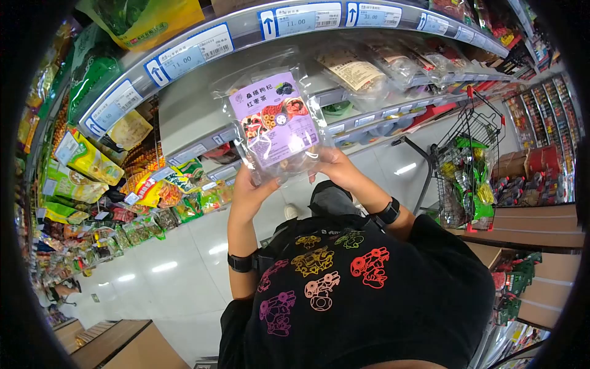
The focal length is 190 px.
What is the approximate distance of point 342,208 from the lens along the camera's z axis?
0.595 metres

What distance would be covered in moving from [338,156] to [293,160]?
88 mm

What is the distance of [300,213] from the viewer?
135.4 cm

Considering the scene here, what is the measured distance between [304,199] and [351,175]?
97.9cm

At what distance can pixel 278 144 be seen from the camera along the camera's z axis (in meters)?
0.276

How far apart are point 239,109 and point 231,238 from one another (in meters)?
0.217

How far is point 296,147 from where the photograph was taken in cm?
28.1

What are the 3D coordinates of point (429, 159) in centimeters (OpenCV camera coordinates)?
(87.4, -17.0, 107.5)

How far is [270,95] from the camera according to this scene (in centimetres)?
26.3

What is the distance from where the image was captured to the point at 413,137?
54.74 inches

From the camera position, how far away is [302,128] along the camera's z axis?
280 millimetres

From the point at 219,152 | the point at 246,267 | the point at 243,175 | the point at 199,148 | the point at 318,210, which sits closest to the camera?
the point at 243,175

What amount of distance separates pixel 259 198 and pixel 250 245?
10.2 centimetres

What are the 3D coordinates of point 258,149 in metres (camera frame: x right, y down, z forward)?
(-0.067, -0.053, 0.281)

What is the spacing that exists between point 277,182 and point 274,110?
10.8 centimetres

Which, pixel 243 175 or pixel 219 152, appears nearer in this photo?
pixel 243 175

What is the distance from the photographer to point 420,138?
4.630 feet

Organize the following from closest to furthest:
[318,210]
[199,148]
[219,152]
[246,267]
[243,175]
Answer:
[243,175] → [246,267] → [199,148] → [219,152] → [318,210]

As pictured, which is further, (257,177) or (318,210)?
(318,210)

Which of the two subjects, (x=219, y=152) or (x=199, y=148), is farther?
(x=219, y=152)

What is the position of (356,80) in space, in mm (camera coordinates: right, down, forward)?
(109, -207, 328)

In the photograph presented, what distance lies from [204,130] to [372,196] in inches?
14.11

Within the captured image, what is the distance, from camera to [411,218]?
34.4 centimetres
